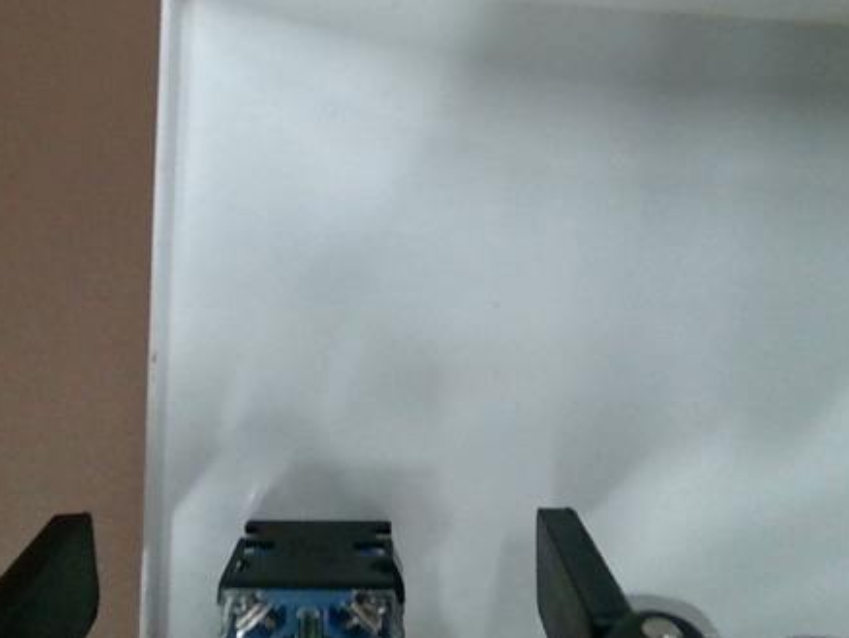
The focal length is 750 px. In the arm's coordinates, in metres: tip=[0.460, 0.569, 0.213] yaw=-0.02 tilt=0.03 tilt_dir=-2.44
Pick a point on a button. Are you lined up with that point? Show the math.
Button: at (309, 619)
Going straight down, the gripper lands at: (327, 445)
Gap right in the picture ≈ -0.002 m
Gap up in the picture ≈ -0.027 m
Picture right, in the arm's axes = (cos(yaw), sin(yaw)) = (cos(-0.02), sin(-0.02)) = (1.000, -0.020)
Picture up, in the arm's axes = (-sin(yaw), cos(yaw)) = (0.020, 1.000)
Move = gap right · picture right + gap up · picture up = -0.002 · (1.000, -0.020) + (-0.027) · (0.020, 1.000) = (-0.003, -0.027) m
New position = tip + move = (0.460, 0.569) + (-0.003, -0.027) = (0.457, 0.542) m
Length of the move = √((-0.003)² + (-0.027)²) = 0.027 m
Lined up (within 0.02 m)? 0.027 ≥ 0.02, so no
